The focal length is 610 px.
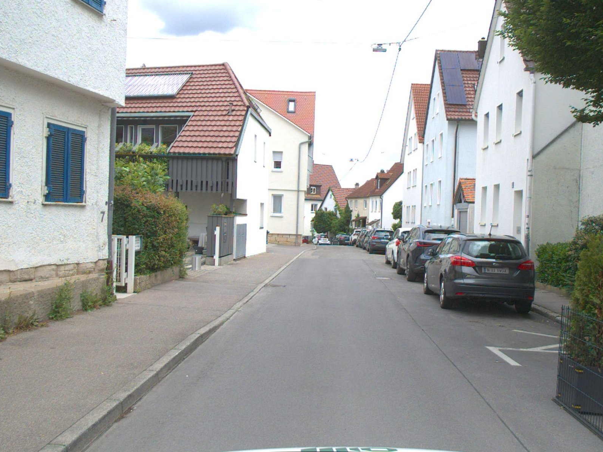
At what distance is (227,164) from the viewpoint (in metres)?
22.8

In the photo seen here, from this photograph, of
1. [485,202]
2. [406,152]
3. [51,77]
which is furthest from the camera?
[406,152]

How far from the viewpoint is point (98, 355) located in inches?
250

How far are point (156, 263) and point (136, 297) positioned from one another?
1.60 metres

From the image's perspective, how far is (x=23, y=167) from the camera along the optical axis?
325 inches

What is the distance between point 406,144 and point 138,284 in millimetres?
44041

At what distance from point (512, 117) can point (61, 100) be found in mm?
13347

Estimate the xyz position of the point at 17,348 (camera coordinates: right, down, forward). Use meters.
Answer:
(-2.99, 1.24, 6.51)

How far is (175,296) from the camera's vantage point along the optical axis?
11939 mm

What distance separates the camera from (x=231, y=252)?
22.1 metres

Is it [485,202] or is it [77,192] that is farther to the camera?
[485,202]

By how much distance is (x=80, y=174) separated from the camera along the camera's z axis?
944cm

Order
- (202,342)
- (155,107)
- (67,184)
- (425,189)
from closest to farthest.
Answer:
(202,342), (67,184), (155,107), (425,189)

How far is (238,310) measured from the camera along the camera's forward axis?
10.8m

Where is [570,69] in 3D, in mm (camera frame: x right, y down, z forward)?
(4005, -2228, 8958)

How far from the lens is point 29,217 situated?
8330mm

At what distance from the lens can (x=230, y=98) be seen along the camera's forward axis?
84.1 ft

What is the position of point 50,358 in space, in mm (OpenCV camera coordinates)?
(-2514, 1260, 6177)

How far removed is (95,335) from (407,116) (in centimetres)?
4677

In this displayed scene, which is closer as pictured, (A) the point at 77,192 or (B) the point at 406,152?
(A) the point at 77,192

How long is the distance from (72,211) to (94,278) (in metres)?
1.06

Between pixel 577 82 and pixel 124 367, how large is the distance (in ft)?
23.3

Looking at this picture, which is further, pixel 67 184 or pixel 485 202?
pixel 485 202
